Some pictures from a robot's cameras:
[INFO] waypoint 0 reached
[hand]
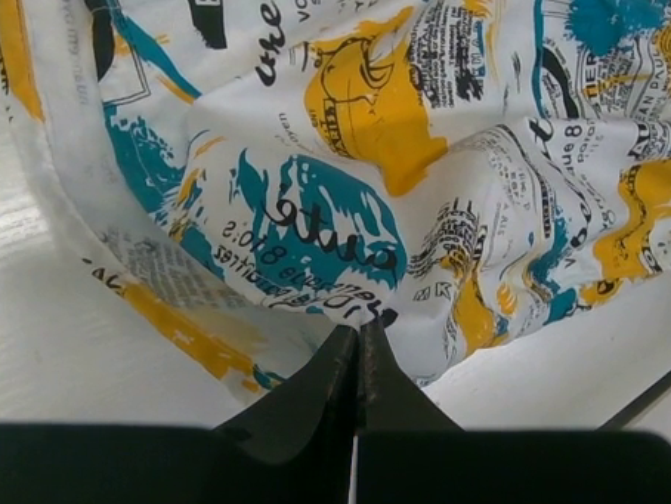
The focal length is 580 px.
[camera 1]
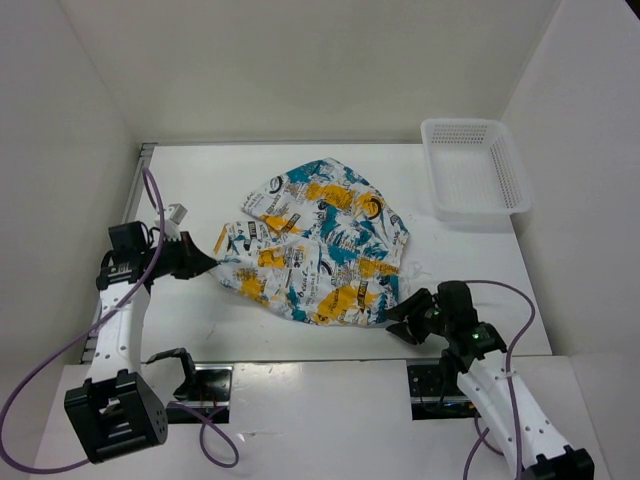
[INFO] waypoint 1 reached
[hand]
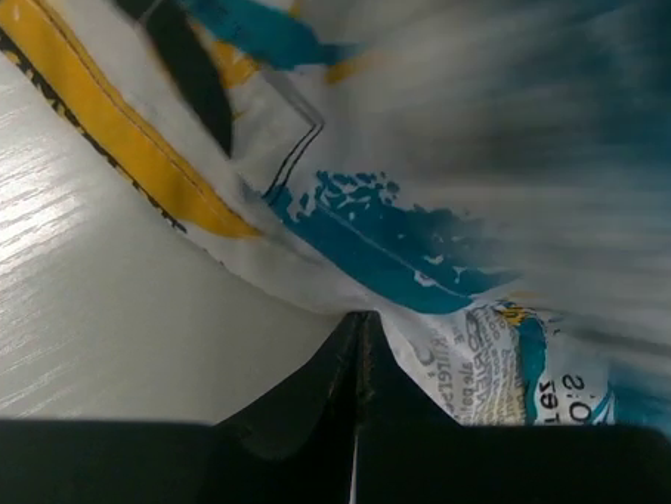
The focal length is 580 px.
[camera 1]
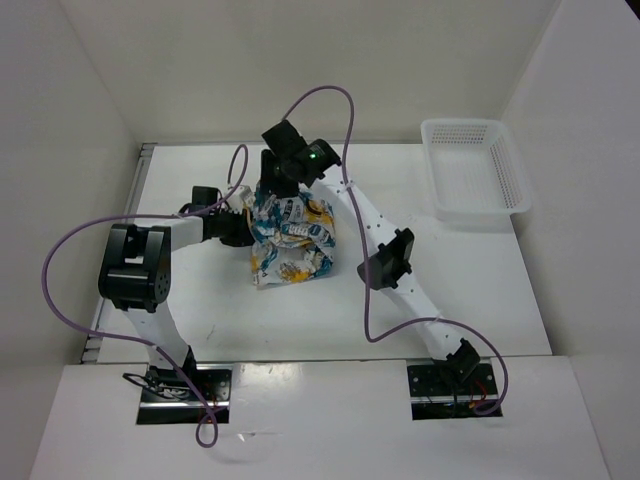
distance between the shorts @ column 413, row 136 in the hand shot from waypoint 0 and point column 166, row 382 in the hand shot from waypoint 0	17.4 cm
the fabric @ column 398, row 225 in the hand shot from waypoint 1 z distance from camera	14.0 cm
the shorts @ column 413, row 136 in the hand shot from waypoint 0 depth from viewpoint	31.1 cm
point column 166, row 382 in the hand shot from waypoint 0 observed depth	26.2 cm
